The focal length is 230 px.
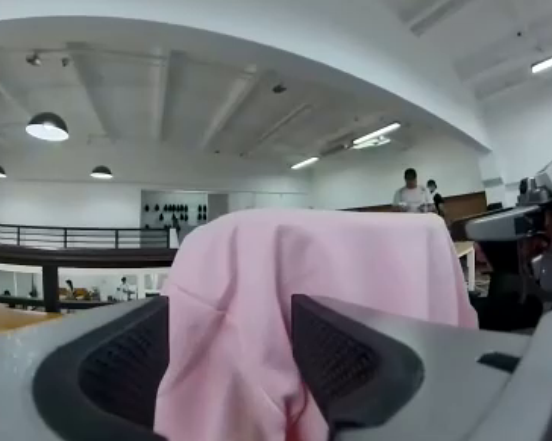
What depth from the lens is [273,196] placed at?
25.981 ft

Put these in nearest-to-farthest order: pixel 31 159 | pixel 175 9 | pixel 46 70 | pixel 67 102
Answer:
pixel 175 9, pixel 46 70, pixel 67 102, pixel 31 159

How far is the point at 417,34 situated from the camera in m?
2.501

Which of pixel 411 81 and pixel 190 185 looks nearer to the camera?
pixel 411 81

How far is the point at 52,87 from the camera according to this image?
247.2 cm

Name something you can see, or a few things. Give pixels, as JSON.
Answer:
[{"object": "pink cloth", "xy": [263, 302]}]

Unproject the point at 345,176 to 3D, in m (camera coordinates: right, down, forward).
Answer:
(2.256, -1.379, 7.329)

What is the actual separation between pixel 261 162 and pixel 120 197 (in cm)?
467.8

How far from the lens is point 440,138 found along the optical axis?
5238mm

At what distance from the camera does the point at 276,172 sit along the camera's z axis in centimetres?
793.8

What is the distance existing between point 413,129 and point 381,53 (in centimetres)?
440.0

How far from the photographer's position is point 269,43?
1.193 metres

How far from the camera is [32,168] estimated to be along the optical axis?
3.806 m

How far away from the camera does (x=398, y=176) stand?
6.169 m

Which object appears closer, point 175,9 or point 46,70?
point 175,9

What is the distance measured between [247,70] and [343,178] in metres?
4.857

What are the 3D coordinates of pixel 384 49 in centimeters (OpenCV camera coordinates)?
(121.7, -172.4, 194.7)

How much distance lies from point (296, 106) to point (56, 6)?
4883mm
